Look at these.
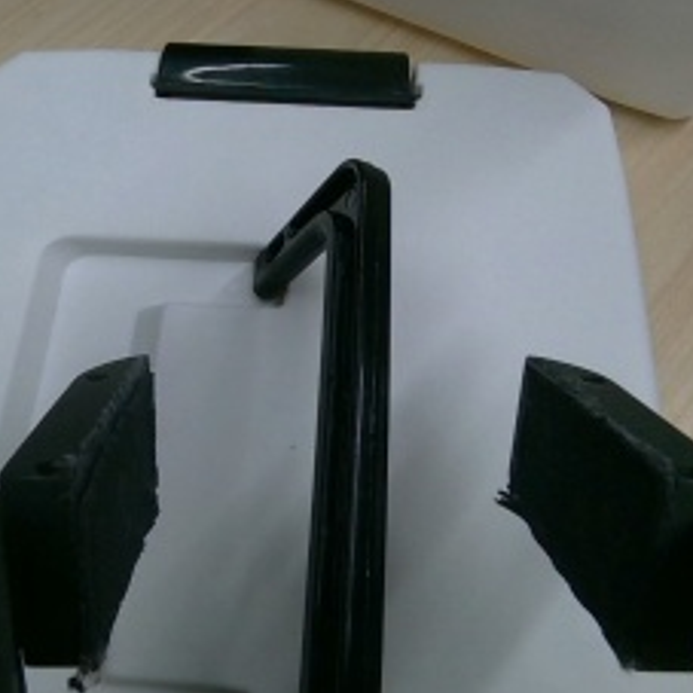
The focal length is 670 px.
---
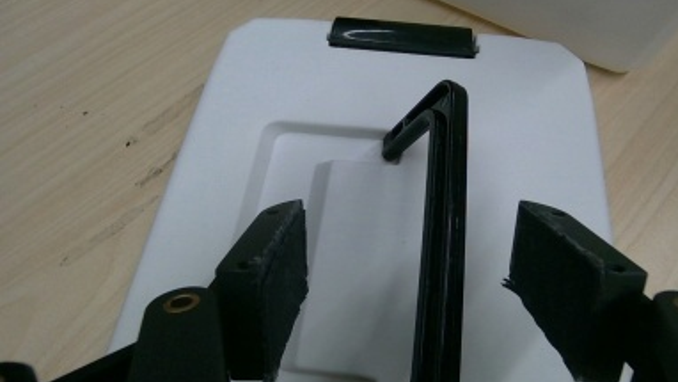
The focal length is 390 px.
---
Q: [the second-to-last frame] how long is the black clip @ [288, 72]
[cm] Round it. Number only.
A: 7
